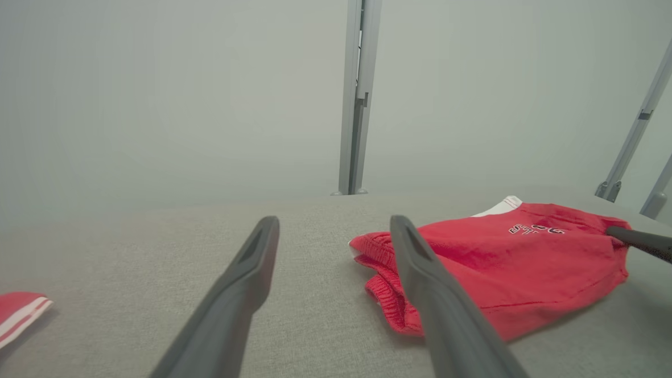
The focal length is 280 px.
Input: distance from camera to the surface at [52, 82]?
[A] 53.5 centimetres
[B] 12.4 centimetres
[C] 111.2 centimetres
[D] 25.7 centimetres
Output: [A]
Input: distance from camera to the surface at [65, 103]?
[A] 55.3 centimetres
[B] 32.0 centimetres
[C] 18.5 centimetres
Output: [A]
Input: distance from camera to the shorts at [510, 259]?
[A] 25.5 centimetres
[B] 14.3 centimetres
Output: [A]
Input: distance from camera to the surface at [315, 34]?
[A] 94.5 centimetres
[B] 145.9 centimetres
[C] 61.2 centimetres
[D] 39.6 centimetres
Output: [C]
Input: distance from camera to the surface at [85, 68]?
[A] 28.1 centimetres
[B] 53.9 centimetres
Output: [B]
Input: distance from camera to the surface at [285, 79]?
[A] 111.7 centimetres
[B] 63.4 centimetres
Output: [B]
